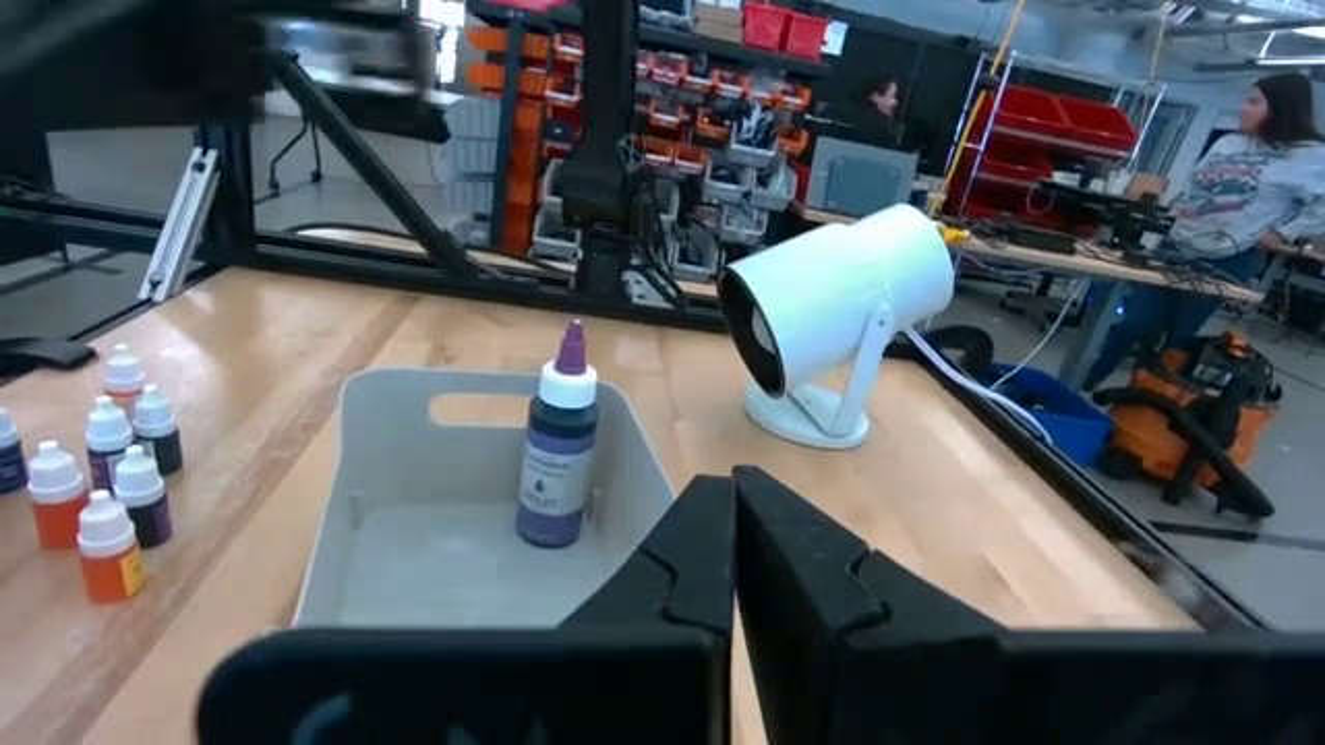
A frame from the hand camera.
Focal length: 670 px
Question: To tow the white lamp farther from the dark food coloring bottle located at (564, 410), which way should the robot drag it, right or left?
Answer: right

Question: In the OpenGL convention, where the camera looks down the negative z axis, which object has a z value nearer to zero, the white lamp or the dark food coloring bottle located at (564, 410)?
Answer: the dark food coloring bottle

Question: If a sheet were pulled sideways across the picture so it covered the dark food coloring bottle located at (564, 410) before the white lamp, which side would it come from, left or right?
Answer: left

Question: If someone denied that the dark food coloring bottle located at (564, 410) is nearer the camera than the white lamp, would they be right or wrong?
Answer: wrong

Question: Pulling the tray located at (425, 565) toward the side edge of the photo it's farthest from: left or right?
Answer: right

